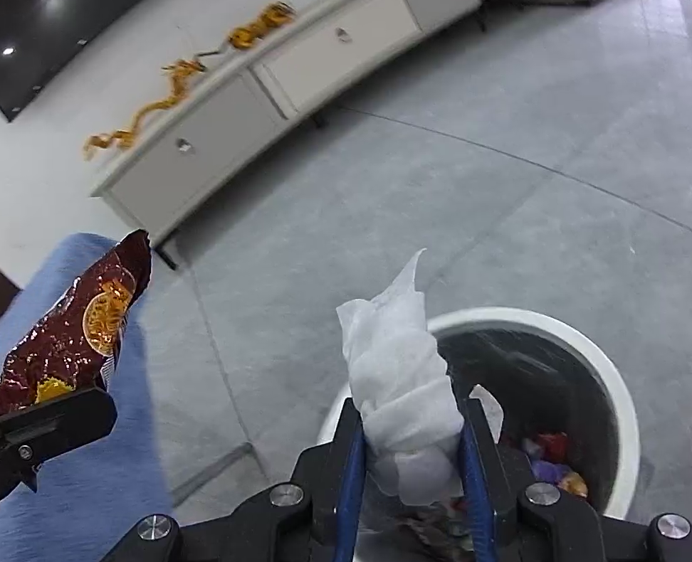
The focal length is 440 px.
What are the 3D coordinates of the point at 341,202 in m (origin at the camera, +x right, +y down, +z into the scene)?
(-0.014, -0.202, 1.116)

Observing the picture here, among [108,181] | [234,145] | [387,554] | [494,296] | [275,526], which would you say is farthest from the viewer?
[234,145]

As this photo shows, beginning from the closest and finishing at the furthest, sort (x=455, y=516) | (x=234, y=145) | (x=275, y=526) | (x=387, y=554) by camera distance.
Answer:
(x=275, y=526)
(x=387, y=554)
(x=455, y=516)
(x=234, y=145)

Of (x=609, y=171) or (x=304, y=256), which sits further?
(x=304, y=256)

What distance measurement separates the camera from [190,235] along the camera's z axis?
153.8 cm

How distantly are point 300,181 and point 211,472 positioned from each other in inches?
35.07

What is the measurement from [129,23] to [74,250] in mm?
1228

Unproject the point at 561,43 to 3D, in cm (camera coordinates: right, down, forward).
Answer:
(68.2, -81.2, 117.3)

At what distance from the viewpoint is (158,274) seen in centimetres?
147.9

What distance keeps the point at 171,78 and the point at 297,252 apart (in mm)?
837

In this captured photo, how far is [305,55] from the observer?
1307 mm

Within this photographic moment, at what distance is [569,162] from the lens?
2.608 ft

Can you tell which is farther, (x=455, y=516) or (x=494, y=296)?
(x=494, y=296)

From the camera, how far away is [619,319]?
0.536 m

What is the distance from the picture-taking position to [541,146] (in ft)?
2.864

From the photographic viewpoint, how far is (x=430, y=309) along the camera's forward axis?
0.738 meters

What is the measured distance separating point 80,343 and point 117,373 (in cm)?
26.8

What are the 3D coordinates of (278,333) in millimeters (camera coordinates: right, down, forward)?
(-144, 110, 908)

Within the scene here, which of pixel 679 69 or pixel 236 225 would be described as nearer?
pixel 679 69

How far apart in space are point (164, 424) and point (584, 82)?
1.365m

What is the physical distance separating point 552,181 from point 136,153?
1.164 metres

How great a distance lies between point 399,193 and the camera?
1.012 meters

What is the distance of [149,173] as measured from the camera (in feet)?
4.135
